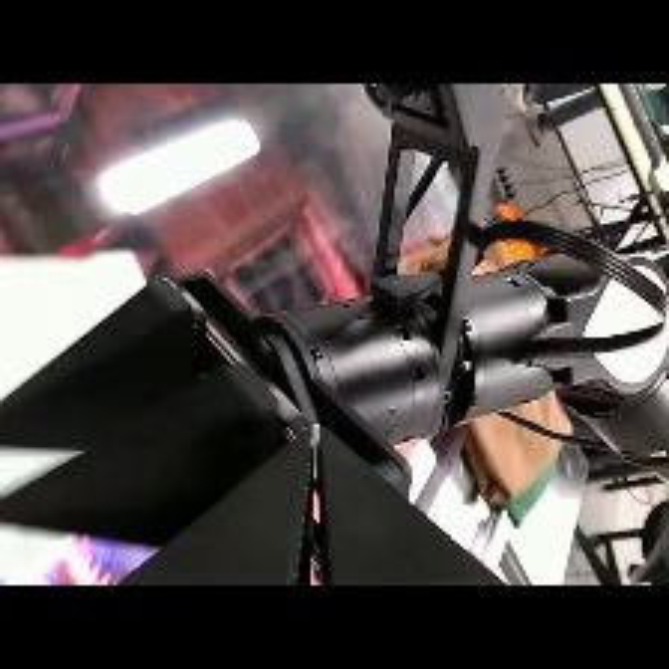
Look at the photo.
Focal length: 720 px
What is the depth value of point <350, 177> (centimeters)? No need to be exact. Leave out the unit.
83

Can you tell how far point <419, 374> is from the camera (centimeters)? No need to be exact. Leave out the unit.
27

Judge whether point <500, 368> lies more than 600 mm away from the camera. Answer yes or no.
no

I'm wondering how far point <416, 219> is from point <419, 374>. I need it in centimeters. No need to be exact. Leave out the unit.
68

